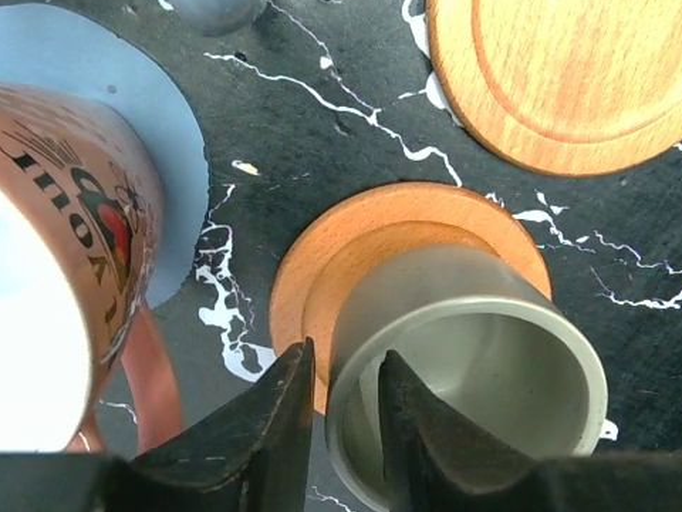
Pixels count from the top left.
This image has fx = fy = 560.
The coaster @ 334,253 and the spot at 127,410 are 10cm apart.
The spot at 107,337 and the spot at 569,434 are 11cm apart.
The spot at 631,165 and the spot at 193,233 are 13cm apart.
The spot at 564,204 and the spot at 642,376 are 7cm apart.
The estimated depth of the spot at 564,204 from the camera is 17cm.
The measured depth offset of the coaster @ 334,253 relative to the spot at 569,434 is 3cm.
